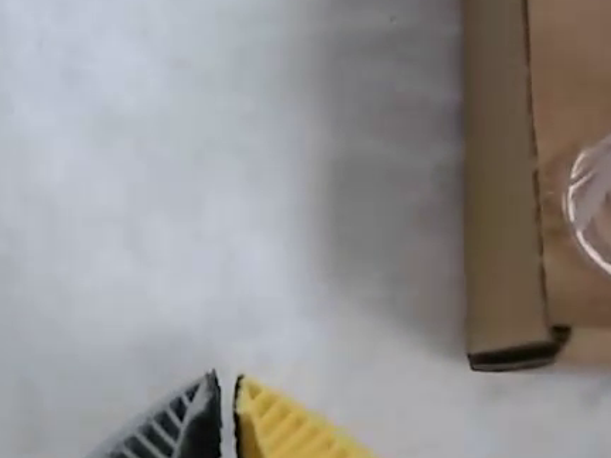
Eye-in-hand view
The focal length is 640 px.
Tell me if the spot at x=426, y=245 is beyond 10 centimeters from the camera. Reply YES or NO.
YES

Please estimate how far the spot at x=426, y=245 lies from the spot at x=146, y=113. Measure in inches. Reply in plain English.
The distance of the spot at x=426, y=245 from the spot at x=146, y=113 is about 3.3 inches.

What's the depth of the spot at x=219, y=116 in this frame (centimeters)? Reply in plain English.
The spot at x=219, y=116 has a depth from the camera of 17.8 centimeters.

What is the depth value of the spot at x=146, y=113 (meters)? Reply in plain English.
The camera is separated from the spot at x=146, y=113 by 0.177 meters.

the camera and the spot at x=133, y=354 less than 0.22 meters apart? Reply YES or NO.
YES

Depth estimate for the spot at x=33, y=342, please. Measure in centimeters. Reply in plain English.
The estimated depth of the spot at x=33, y=342 from the camera is 15.9 centimeters.

